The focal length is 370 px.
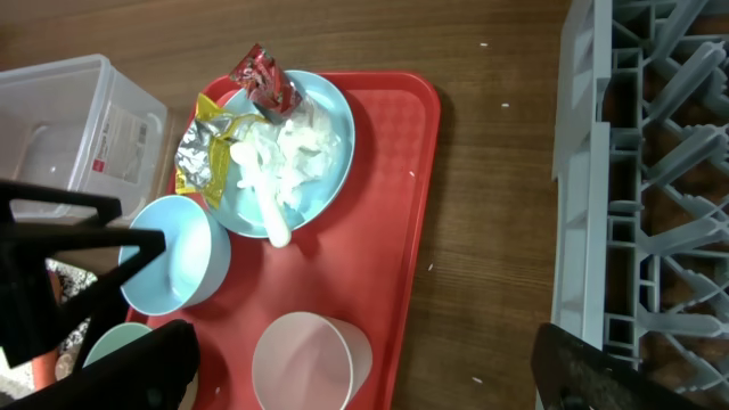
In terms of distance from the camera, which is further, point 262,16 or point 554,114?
point 262,16

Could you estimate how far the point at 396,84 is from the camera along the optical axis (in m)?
0.371

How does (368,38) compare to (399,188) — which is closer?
(399,188)

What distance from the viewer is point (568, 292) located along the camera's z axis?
23.2cm

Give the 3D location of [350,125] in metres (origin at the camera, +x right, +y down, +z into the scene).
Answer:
(-0.011, -0.077, 0.365)

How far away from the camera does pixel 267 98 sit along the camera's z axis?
0.365 meters

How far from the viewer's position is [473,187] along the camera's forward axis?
32.9 cm

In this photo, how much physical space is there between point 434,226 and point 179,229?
0.923ft

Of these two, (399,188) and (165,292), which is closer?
(399,188)

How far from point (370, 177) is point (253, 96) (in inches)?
5.68

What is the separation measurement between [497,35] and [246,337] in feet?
1.258

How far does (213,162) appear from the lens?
38.9cm

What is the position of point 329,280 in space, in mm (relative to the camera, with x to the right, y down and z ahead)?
(-29, 72, 347)

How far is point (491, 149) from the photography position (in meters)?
0.332

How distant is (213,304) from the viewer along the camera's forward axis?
0.382 m

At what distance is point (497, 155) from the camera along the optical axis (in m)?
0.329

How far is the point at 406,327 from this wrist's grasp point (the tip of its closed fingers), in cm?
23.5

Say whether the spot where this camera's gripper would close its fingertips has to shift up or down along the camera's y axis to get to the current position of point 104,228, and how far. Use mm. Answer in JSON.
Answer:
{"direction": "up", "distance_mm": 22}

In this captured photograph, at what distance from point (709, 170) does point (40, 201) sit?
18.08 inches

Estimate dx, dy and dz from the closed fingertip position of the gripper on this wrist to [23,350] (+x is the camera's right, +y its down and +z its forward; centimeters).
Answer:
(-15.3, 3.2, 7.2)

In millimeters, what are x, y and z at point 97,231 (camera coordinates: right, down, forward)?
(-136, 14, 190)

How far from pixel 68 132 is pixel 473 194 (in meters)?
0.581

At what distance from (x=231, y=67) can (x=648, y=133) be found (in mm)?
445

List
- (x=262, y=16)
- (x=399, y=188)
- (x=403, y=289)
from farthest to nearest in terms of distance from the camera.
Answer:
(x=262, y=16) → (x=399, y=188) → (x=403, y=289)

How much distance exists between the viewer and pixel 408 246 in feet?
1.080

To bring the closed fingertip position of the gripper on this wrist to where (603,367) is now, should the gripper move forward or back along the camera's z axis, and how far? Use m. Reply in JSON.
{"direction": "back", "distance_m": 0.026}

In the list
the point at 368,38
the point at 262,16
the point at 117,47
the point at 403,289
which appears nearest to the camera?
the point at 403,289
